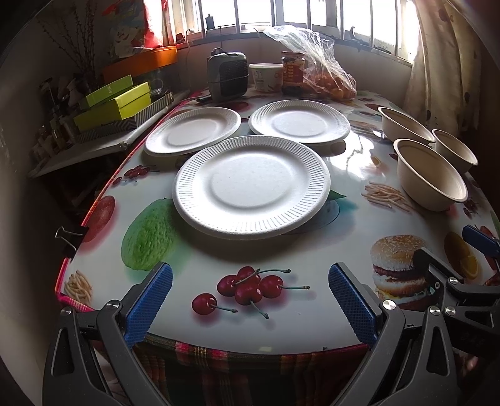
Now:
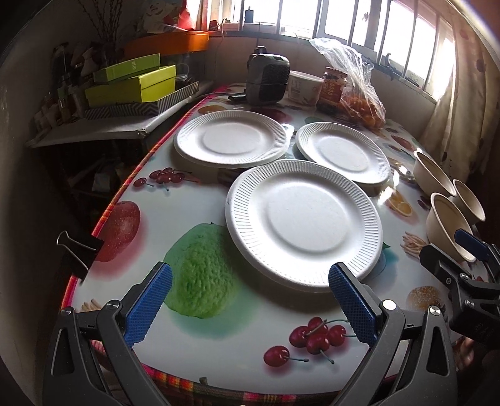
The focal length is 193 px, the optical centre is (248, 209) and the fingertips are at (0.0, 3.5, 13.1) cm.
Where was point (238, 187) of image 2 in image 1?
[186, 167]
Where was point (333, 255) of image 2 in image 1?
[272, 207]
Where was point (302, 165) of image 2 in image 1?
[248, 140]
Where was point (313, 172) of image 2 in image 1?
[259, 143]
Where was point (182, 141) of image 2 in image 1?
[150, 143]
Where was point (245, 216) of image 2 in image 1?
[189, 188]
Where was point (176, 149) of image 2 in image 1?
[145, 150]
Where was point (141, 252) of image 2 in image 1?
[113, 228]
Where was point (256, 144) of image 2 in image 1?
[212, 132]
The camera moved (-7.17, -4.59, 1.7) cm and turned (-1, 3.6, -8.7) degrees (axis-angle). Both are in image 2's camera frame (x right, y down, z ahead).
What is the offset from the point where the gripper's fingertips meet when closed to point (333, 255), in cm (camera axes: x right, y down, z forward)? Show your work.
Same point in image 1: (272, 207)
Lens distortion: too large to triangulate
Depth ≈ 17.0 cm
Right of the camera ≈ 8.2 cm
Down from the camera ≈ 4.4 cm
From the fingertips = (right, down, depth) - fingertips = (8.2, 4.4, 17.0) - (0.0, 3.5, 13.1) = (8.2, 0.9, 3.9) cm
If I closed now, would that point be between the fingertips? no
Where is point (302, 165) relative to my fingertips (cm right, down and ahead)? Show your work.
Same point in image 1: (248, 140)
Lens distortion: small
With the camera's turn undone = (248, 140) rotated by (1, -3.6, 8.7) degrees = (247, 136)
Parallax in x = 247 - 302 = -55 px
Pixels from centre = 247 - 248 = -1 px
Depth = (focal length · move right - pixels from centre · move ahead) / parallax = (193 · (-7.17) - (-1) · 1.7) / (-55) = (-1383.81 - (-1.7)) / (-55) = -1382.11 / (-55) = 25.1 cm
Right of the camera ≈ 7.3 cm
Down from the camera ≈ -6.0 cm
From the fingertips = (right, down, depth) - fingertips = (7.3, -6.0, 25.1) - (0.0, 3.5, 13.1) = (7.3, -9.5, 12.0) cm
If I closed now, would that point be between the fingertips? no
